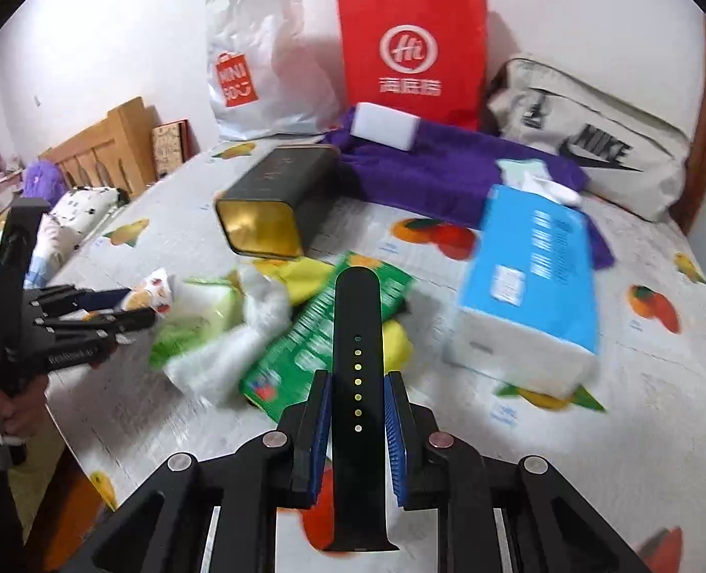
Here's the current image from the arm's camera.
Compare the blue tissue pack near column 534, row 270 with the black watch strap near column 358, row 311: which one is closer to the camera? Reply in plain English.
Answer:
Pretty sure it's the black watch strap.
If you stretched a string from the black watch strap near column 358, row 311 straight to the packet near column 156, row 285, how long would it be? Reply in plain English.
Answer:
Estimated: 150 mm.
Quick one: the surface at column 110, row 327 nearer the lens than the packet near column 156, row 285?
Answer:
Yes.
the depth at the surface at column 465, row 347? Reply in plain English.
Answer:
177 mm or so.
I need to know which is nearer the camera, the surface at column 299, row 153 or the surface at column 280, row 186. Reply in plain English.
Answer:
Closer: the surface at column 280, row 186
Give the 3D distance separating the surface at column 474, row 163 and the blue tissue pack near column 534, row 270. Reply in plain English.
Answer:
Roughly 286 mm in a straight line.
